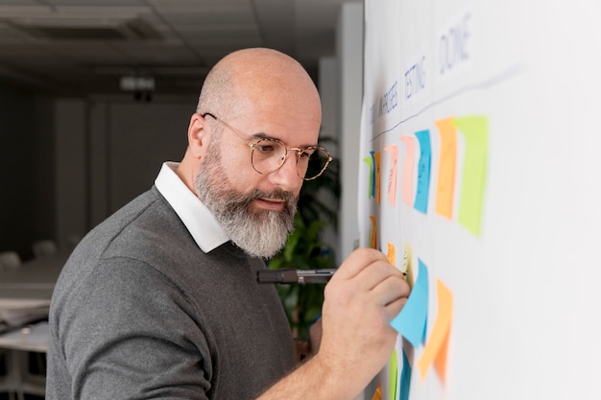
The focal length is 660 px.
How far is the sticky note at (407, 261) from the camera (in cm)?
75.7
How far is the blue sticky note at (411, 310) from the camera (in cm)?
65.7
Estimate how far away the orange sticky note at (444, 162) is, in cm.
54.0
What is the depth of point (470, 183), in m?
0.456
